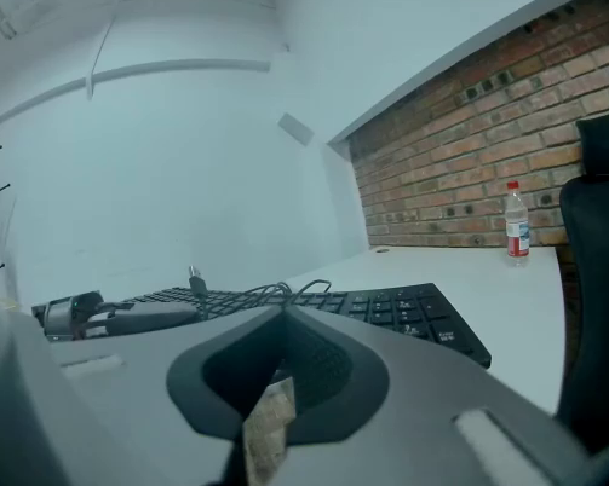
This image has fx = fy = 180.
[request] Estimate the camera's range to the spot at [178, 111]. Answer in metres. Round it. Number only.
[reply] 0.78
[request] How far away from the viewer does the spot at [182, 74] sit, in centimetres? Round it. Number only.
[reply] 76
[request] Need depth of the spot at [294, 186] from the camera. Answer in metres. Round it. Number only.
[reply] 1.04
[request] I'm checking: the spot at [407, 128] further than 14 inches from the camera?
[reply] yes
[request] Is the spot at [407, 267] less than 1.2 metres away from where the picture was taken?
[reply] yes
